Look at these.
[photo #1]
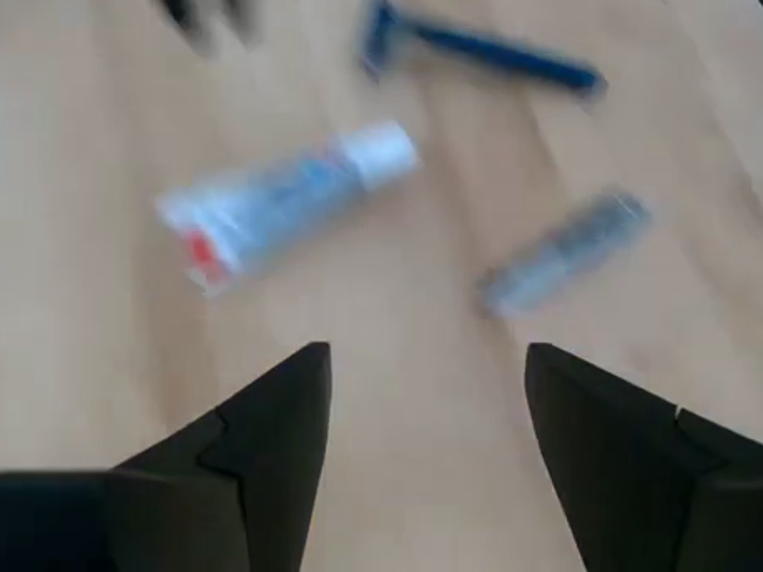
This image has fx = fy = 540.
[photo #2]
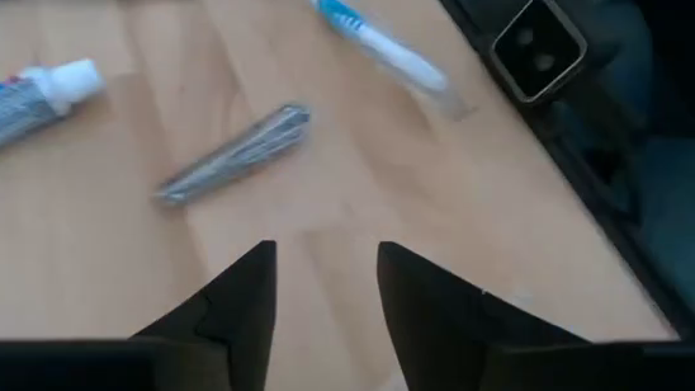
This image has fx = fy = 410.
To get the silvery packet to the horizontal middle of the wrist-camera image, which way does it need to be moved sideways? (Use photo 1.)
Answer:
left
